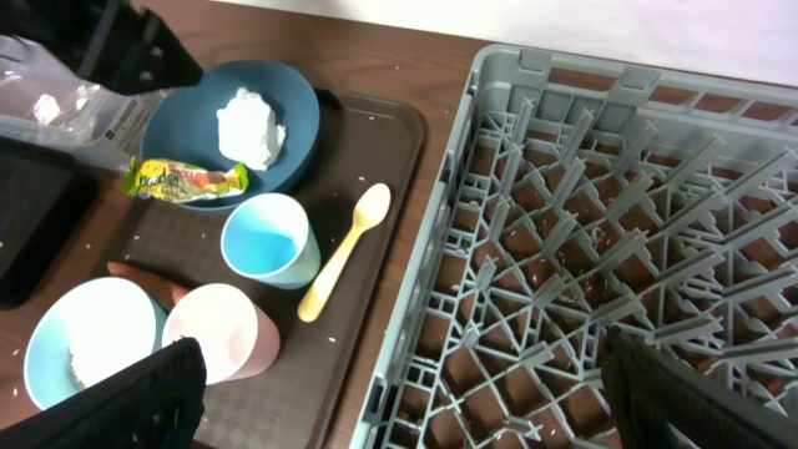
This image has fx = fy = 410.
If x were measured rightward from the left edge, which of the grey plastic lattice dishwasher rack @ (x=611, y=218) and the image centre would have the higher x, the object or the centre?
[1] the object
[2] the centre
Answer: 1
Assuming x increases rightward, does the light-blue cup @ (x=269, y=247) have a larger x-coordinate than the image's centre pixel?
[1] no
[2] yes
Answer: 1
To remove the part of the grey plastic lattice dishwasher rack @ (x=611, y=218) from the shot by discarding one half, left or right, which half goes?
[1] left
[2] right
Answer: 2
